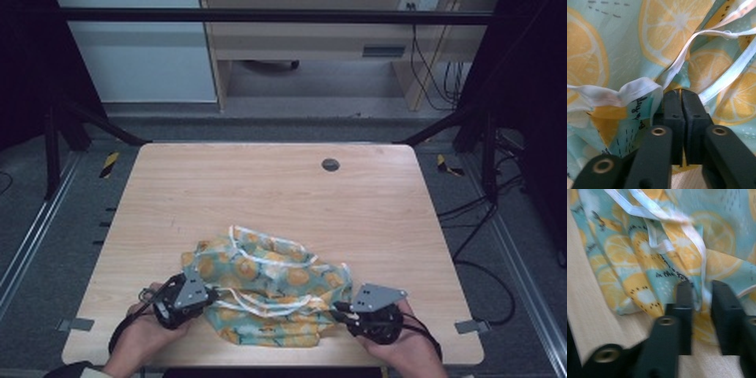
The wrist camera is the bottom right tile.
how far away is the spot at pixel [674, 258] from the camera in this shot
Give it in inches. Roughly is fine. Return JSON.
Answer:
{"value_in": 5}
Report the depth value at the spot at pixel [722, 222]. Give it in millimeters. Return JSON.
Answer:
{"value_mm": 151}
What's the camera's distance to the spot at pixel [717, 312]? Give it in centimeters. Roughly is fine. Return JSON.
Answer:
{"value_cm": 8}
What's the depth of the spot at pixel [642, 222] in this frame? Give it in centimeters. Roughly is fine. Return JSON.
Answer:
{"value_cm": 16}
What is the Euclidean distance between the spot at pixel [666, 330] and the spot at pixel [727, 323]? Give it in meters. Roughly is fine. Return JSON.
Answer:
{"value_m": 0.03}
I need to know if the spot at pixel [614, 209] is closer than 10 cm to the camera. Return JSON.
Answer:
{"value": false}
